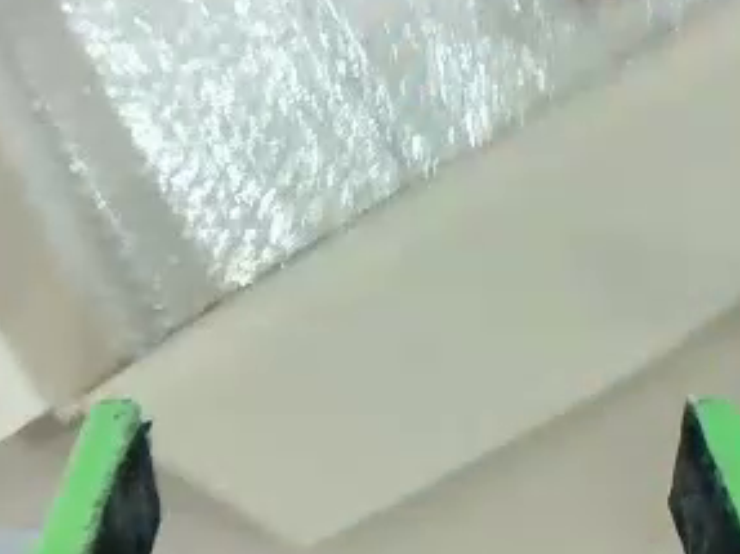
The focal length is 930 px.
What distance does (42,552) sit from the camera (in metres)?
0.10

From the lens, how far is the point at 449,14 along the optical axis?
34.9 cm

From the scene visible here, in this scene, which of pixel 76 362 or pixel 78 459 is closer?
pixel 78 459

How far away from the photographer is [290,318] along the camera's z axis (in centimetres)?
28.7

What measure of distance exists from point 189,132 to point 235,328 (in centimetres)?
11.3

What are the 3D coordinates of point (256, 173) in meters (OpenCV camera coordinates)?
(-0.045, -0.040, 0.368)

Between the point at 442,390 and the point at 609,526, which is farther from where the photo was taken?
the point at 609,526

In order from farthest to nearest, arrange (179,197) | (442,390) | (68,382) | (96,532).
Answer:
(179,197) → (442,390) → (68,382) → (96,532)

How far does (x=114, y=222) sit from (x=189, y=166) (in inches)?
1.55

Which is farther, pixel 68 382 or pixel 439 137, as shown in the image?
pixel 439 137

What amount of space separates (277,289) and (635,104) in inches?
4.81

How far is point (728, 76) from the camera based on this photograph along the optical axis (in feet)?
0.87

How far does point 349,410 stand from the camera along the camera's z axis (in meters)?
0.33

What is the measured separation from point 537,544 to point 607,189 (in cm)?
17.3

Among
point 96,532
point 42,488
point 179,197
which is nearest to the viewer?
point 96,532

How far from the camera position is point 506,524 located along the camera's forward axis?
1.259 ft

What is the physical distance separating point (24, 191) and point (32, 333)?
0.07 metres

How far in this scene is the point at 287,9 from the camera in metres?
0.36

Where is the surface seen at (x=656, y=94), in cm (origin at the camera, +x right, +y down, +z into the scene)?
(8.5, -5.4, 26.5)

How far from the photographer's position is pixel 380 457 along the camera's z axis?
350mm

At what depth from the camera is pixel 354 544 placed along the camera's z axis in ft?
1.29

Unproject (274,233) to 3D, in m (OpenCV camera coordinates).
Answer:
(-0.038, -0.017, 0.371)
